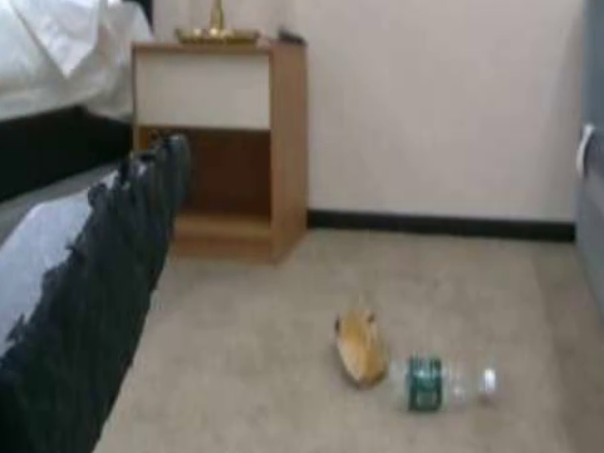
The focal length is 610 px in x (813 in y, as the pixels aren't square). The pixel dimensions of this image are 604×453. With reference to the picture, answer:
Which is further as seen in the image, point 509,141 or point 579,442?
point 509,141

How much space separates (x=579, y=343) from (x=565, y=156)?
0.661 meters

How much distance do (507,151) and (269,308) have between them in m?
0.831

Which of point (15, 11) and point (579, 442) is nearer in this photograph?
point (579, 442)

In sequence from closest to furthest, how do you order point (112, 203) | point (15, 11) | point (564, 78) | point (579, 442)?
1. point (112, 203)
2. point (579, 442)
3. point (15, 11)
4. point (564, 78)

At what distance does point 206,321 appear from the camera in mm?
1359

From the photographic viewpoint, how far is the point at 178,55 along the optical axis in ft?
5.349

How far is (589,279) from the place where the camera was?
143.0cm

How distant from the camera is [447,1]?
1.754 meters

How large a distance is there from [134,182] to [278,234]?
1586mm

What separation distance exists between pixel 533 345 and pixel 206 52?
0.971 metres

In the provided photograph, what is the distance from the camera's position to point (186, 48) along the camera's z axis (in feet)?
5.322

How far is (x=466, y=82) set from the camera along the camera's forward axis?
1774 millimetres

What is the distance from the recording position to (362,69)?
1.858 metres

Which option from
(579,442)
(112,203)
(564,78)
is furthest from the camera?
(564,78)

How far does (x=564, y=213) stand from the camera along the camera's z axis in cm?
175.2

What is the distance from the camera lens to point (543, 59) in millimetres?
1700

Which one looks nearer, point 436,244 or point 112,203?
point 112,203

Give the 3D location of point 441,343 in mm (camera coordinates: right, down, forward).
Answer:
(286, 178, 1232)

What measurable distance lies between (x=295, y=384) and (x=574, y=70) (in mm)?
1122

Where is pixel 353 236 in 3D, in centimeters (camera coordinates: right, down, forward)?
(16.3, 2.3, 187.1)

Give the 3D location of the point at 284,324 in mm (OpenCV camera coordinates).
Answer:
(-31, 156, 1346)

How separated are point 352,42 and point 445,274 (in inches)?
24.85
